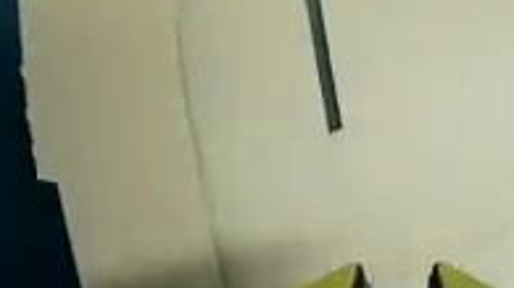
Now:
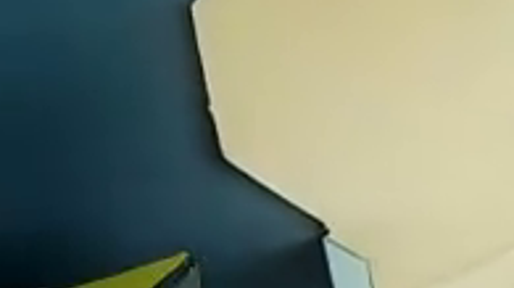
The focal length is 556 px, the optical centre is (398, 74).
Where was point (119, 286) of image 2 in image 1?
on the gripper
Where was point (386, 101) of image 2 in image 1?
out of view
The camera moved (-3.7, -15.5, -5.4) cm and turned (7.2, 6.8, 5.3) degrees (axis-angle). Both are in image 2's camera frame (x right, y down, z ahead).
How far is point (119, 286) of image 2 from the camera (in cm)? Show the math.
Same point in image 1: it moves with the camera, so can't triangulate
Estimated depth ≈ 8.5 cm
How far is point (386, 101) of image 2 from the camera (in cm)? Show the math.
Same point in image 1: out of view, so can't triangulate
Estimated depth ≈ 26.0 cm
